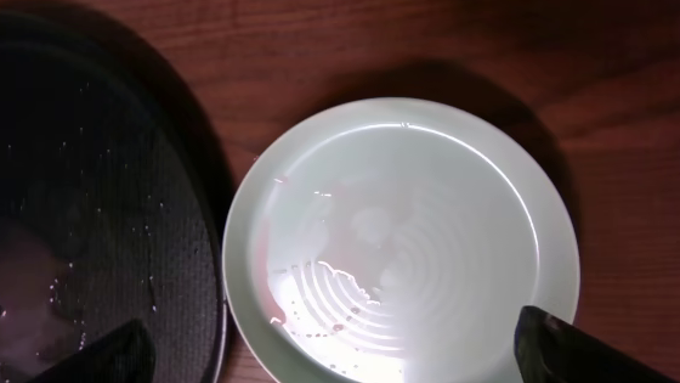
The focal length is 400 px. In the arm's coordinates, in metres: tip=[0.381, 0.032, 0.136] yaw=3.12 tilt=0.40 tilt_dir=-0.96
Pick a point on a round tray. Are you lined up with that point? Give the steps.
Round tray: at (60, 227)
Going straight down, the gripper lands at: (381, 237)
Gap right in the picture ≈ -0.240 m
Gap up in the picture ≈ -0.008 m, ignoring height (the point only appears above the landing spot because of the viewpoint)
Picture right, in the arm's axes = (cos(yaw), sin(yaw)) = (cos(3.12), sin(3.12)) = (-1.000, 0.022)
Picture up, in the arm's axes = (-sin(yaw), cos(yaw)) = (-0.022, -1.000)
Move = gap right × picture right + gap up × picture up = -0.240 × (-1.000, 0.022) + (-0.008) × (-0.022, -1.000) = (0.240, 0.003) m
New position = tip + move = (0.381, 0.032) + (0.240, 0.003) = (0.621, 0.035) m
Length of the move = √(0.240² + 0.003²) = 0.240 m
Lined up (within 0.02 m)? 0.240 ≥ 0.02, so no
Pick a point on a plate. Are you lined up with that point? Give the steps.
Plate: at (400, 252)
Going straight down, the gripper lands at: (381, 237)
Gap right in the picture ≈ 0.010 m
Gap up in the picture ≈ -0.009 m
Picture right, in the arm's axes = (cos(yaw), sin(yaw)) = (cos(3.12), sin(3.12)) = (-1.000, 0.022)
Picture up, in the arm's axes = (-sin(yaw), cos(yaw)) = (-0.022, -1.000)
Move = gap right × picture right + gap up × picture up = 0.010 × (-1.000, 0.022) + (-0.009) × (-0.022, -1.000) = (-0.010, 0.009) m
New position = tip + move = (0.381, 0.032) + (-0.010, 0.009) = (0.371, 0.041) m
Length of the move = √((-0.010)² + 0.009²) = 0.013 m
Lined up (within 0.02 m)? 0.013 < 0.02, so yes
